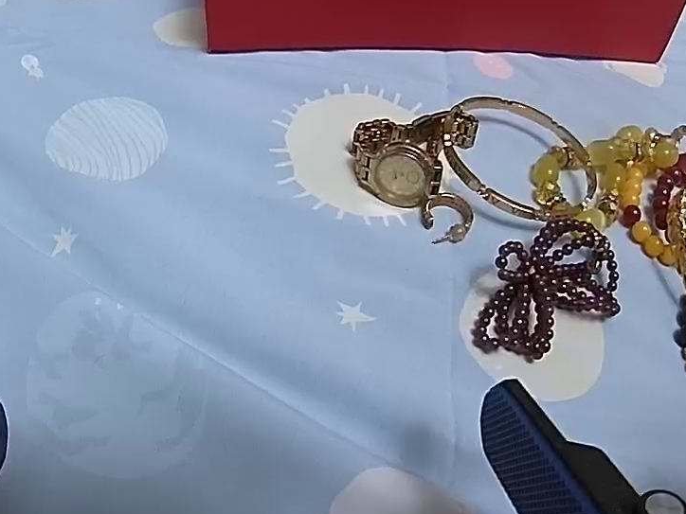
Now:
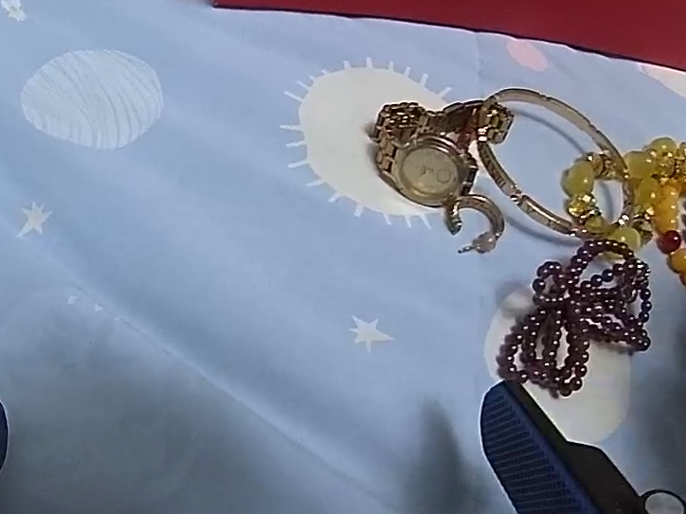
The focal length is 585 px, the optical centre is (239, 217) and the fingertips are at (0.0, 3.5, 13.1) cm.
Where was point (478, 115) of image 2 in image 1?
[445, 123]
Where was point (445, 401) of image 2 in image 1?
[424, 367]
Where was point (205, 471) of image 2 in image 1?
[212, 437]
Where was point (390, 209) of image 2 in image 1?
[369, 212]
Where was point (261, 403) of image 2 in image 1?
[261, 377]
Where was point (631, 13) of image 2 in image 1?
[596, 17]
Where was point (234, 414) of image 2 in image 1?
[237, 387]
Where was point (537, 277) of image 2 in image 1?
[499, 255]
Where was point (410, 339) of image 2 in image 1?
[391, 318]
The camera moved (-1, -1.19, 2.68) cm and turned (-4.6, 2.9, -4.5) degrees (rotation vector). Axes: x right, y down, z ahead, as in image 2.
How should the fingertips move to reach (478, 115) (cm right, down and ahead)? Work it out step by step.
Same point in image 1: (445, 123)
Lens distortion: too large to triangulate
Depth by eye ≈ 17.3 cm
Right of the camera ≈ 7.6 cm
Down from the camera ≈ -3.3 cm
Offset = (right, down, depth) - fingertips = (7.6, -3.3, 17.3) - (0.0, 3.5, 13.1) = (7.6, -6.8, 4.2) cm
Between the fingers? no
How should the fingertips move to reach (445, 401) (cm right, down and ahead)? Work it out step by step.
Same point in image 1: (424, 367)
Lens distortion: large, but it mostly cancels out here
Corrected for the turn = (424, 367) rotated by (4.6, -2.9, 4.5) degrees = (379, 329)
Disparity in y = 329 - 401 = -72 px
Pixels from centre = 329 - 217 = 112 px
Depth = (focal length × move down - pixels from centre × move ahead) / disparity = (585 × (-1.19) - 112 × 2.68) / (-72) = (-696.15 - 300.16) / (-72) = -996.31 / (-72) = 13.8 cm
Right of the camera ≈ 5.3 cm
Down from the camera ≈ 4.7 cm
Offset = (right, down, depth) - fingertips = (5.3, 4.7, 13.8) - (0.0, 3.5, 13.1) = (5.3, 1.2, 0.7) cm
Between the fingers? no
